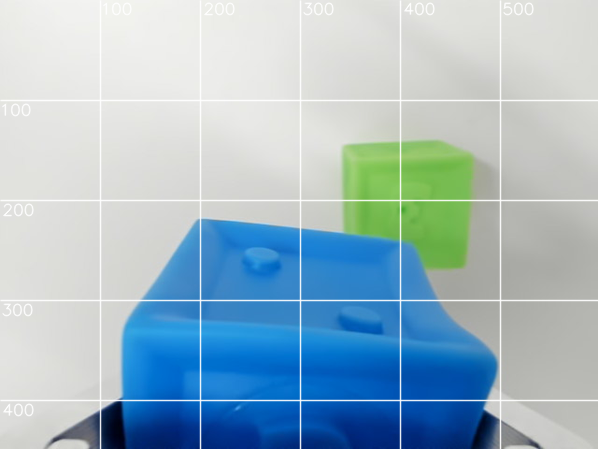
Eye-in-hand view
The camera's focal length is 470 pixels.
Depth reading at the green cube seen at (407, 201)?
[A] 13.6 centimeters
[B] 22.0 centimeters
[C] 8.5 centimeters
B
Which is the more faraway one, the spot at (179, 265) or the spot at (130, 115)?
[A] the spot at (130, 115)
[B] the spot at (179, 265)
A
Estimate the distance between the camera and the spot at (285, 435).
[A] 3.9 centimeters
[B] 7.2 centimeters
B
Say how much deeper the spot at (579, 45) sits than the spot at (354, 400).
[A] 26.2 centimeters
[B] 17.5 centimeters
B
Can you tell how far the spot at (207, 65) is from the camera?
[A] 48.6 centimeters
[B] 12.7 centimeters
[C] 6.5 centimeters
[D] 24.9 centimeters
D
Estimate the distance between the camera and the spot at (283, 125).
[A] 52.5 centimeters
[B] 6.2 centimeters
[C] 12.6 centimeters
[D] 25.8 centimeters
D
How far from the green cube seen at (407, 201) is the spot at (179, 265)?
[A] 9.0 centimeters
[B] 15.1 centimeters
B
